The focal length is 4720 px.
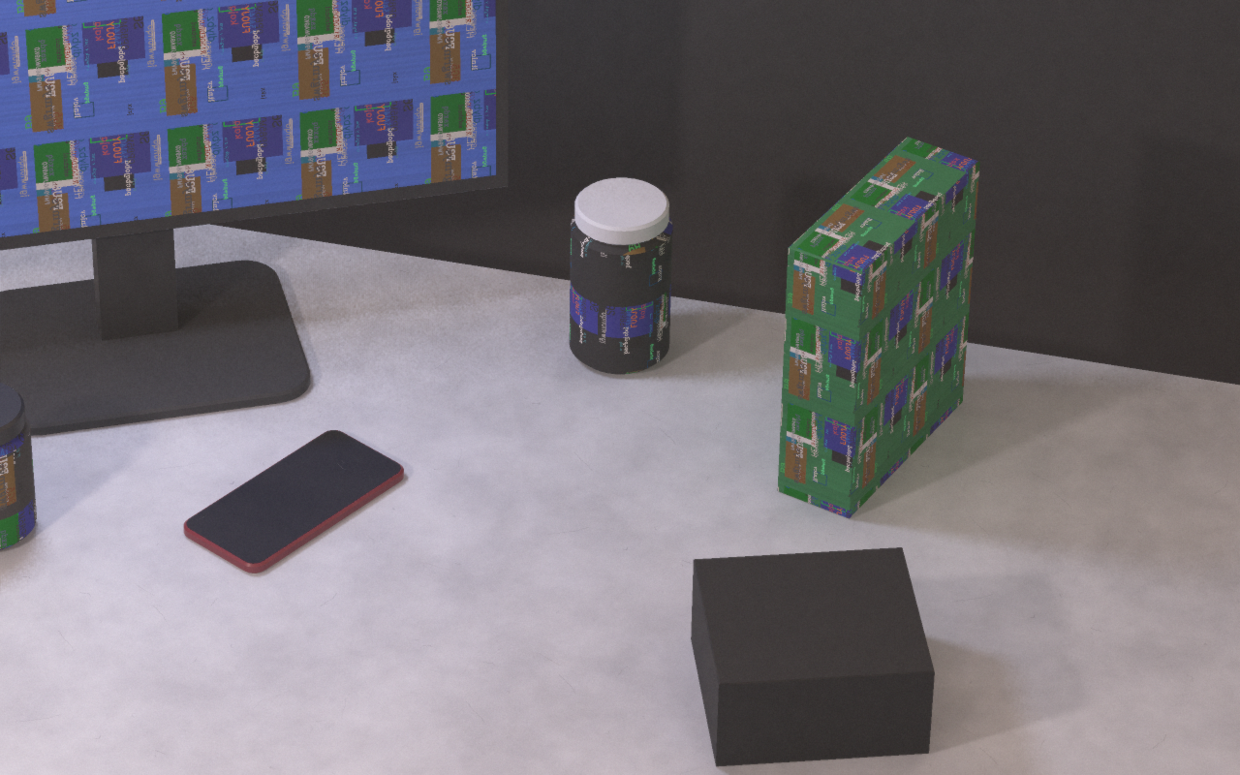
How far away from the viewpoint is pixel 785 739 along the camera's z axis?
3001 millimetres

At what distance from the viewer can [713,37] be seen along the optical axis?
3458 millimetres

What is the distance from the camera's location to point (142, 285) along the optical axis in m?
3.34

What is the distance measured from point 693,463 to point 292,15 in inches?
16.30

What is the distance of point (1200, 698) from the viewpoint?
307.1cm

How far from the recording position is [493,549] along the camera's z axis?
10.454 ft

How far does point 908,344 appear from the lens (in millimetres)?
3207

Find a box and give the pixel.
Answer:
(877, 325)

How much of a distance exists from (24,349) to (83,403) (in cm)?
8.0

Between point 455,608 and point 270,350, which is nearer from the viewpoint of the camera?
point 455,608

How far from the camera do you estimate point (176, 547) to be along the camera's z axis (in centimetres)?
318.3

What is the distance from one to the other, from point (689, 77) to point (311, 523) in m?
0.51

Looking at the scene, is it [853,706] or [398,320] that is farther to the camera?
[398,320]

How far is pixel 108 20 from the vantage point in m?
3.19

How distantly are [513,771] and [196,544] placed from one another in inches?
12.47

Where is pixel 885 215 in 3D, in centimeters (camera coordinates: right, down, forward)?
(17.8, -11.5, 315.4)

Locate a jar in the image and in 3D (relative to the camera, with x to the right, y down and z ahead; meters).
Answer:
(620,276), at (0.000, -0.077, 3.294)

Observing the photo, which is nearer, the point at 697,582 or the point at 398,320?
the point at 697,582

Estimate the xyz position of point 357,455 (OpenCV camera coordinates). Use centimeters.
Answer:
(-18.1, 4.7, 325.5)
